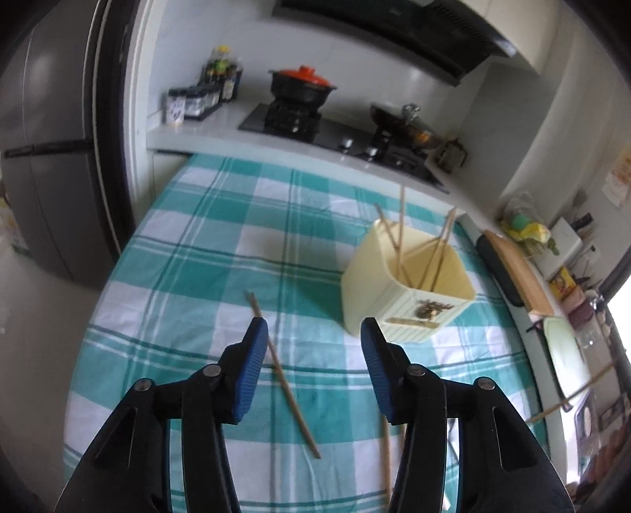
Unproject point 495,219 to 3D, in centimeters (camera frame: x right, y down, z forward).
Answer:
(79.8, -18.3, 84.0)

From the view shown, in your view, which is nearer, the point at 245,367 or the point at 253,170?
the point at 245,367

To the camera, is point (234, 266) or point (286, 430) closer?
point (286, 430)

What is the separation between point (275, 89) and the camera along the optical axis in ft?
2.182

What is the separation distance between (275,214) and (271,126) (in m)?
0.388

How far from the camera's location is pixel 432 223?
0.670 metres

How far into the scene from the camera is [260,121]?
683 millimetres

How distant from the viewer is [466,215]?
28.17 inches

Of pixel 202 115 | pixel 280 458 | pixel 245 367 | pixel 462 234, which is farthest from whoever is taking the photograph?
pixel 462 234

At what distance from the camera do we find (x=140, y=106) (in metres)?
0.392

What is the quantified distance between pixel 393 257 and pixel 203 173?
453 mm

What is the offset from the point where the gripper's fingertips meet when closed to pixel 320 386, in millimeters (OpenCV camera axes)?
(9, 120, 144)

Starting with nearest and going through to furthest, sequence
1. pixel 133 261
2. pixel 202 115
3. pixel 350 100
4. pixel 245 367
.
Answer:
pixel 245 367 < pixel 133 261 < pixel 202 115 < pixel 350 100

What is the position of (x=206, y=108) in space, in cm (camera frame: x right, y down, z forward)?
(-35.5, -50.9, 63.8)

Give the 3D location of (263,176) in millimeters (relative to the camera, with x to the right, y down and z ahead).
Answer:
(-119, -202, 552)

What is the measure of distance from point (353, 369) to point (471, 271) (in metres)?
0.485

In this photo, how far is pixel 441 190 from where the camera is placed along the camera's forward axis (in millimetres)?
772

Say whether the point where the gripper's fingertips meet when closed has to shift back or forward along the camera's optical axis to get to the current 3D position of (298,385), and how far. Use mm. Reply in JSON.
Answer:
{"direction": "forward", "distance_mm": 137}

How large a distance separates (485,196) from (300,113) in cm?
84.2

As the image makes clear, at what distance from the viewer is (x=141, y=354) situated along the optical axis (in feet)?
0.733

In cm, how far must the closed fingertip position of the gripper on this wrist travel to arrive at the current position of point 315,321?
21.4

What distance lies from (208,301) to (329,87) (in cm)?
76.6

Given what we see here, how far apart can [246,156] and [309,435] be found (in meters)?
0.603

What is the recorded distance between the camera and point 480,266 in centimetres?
61.2

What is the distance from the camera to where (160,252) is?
328mm

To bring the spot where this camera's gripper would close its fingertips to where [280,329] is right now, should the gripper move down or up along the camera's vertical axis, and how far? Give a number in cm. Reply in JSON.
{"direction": "down", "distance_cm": 5.6}
